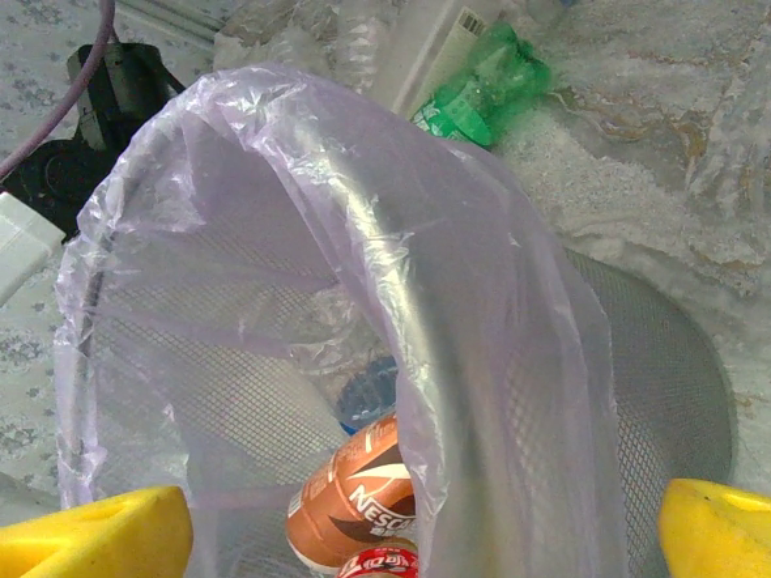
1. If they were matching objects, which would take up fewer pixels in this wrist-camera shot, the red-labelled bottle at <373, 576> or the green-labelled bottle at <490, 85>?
the green-labelled bottle
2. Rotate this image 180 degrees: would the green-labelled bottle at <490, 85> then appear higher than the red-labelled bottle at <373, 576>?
no
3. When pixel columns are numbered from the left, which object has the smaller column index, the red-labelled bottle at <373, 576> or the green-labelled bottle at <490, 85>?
the red-labelled bottle
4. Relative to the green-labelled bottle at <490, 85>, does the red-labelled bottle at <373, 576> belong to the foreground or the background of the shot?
the foreground
